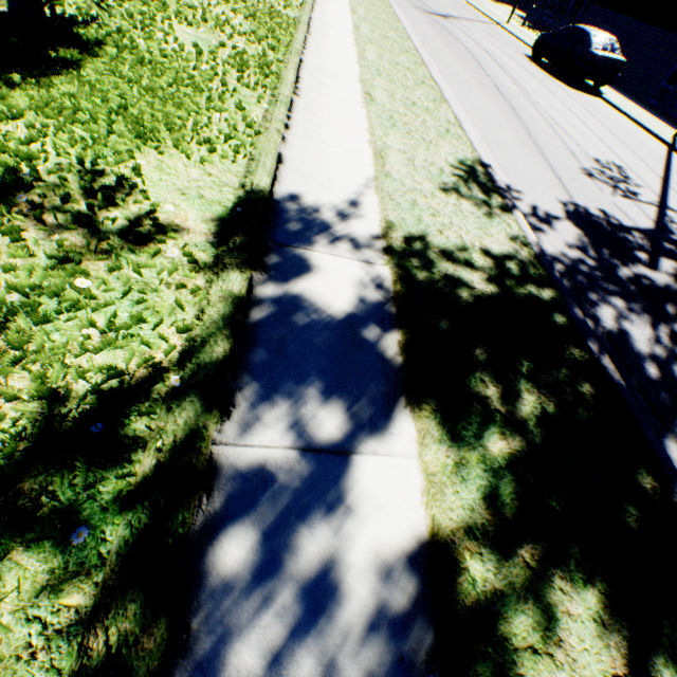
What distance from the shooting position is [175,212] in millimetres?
2990

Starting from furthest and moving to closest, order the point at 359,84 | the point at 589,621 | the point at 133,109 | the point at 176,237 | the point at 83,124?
the point at 359,84
the point at 133,109
the point at 83,124
the point at 176,237
the point at 589,621

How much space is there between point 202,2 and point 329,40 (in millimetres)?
2799

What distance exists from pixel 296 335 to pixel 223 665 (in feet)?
5.49

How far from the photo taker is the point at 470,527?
73.4 inches

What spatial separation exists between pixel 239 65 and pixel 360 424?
20.7ft

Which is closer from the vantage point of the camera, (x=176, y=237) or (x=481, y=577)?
(x=481, y=577)

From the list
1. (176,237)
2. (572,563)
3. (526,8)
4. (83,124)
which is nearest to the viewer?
(572,563)

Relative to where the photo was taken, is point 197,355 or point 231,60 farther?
point 231,60

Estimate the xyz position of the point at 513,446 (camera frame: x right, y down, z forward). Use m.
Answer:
(1.17, 0.72, 2.26)

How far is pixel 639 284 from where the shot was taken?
4.48 metres

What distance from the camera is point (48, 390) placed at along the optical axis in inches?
70.3

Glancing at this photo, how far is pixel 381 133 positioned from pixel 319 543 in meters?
5.40

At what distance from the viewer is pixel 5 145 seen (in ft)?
9.34

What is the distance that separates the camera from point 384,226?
3531 mm

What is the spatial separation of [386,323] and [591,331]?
2205 mm

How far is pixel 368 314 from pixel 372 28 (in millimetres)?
11821

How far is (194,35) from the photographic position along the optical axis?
5.97 m

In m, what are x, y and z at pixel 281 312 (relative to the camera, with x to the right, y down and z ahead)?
(-0.41, -0.19, 2.47)

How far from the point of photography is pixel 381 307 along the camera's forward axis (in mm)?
2775

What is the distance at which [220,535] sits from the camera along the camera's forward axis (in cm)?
156

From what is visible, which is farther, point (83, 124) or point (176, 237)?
point (83, 124)

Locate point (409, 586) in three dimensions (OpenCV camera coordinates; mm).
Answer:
(343, 1192, 1627)
